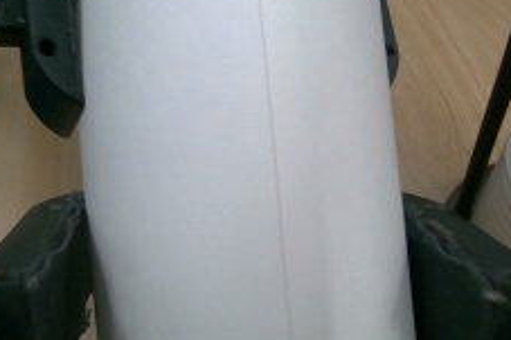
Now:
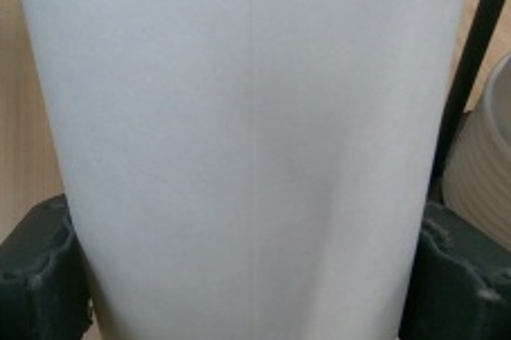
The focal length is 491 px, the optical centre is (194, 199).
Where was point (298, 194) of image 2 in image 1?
[349, 231]
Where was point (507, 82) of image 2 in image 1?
out of view
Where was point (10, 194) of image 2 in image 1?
hidden
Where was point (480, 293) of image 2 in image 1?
on the gripper
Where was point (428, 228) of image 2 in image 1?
on the gripper
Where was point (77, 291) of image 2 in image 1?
on the gripper
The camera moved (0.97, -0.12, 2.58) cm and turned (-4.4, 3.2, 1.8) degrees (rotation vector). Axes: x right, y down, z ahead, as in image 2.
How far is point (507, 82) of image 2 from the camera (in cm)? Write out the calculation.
In image 1: out of view, so can't triangulate
Depth by eye ≈ 15.0 cm
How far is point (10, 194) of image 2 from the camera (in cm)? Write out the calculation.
In image 1: hidden, so can't triangulate
Depth by eye ≈ 24.2 cm
